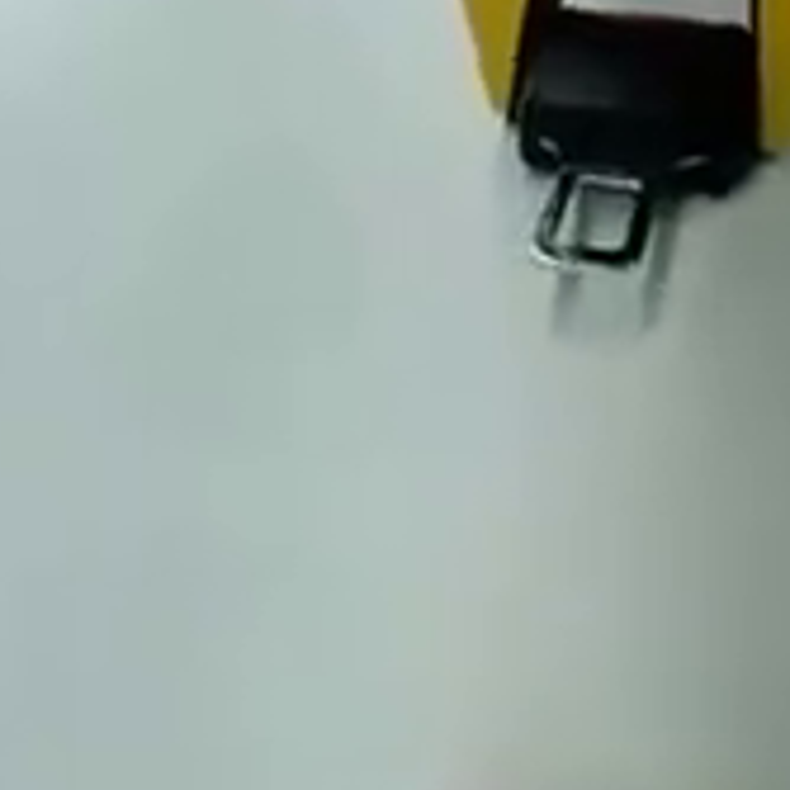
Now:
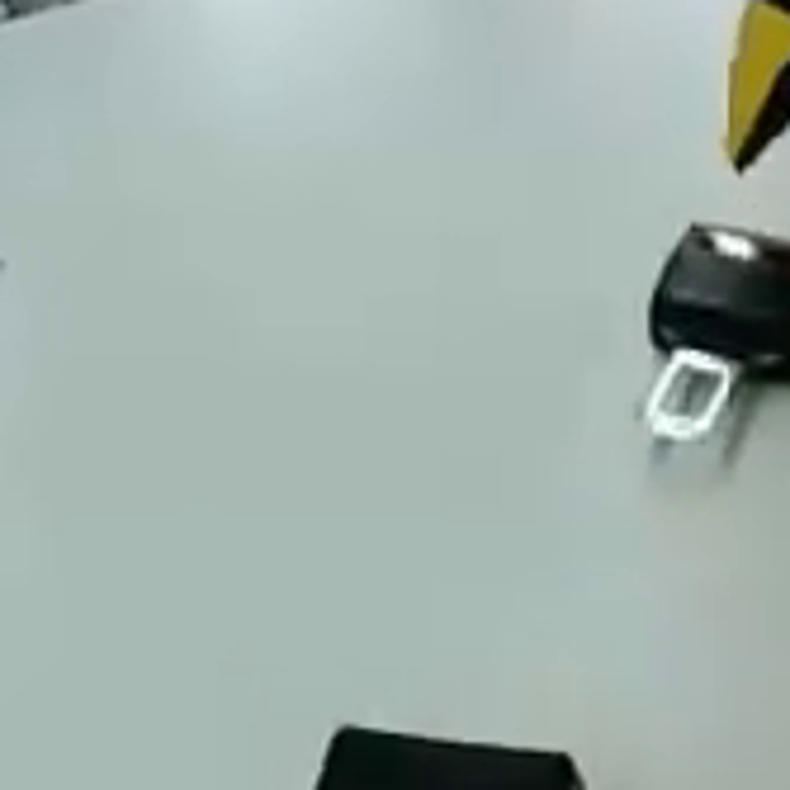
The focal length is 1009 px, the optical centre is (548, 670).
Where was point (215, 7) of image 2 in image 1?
out of view
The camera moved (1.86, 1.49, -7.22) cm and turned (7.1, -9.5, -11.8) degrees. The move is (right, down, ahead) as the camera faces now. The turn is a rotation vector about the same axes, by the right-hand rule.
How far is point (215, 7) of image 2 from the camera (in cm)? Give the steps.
In image 1: out of view, so can't triangulate
Estimated depth ≈ 54.6 cm
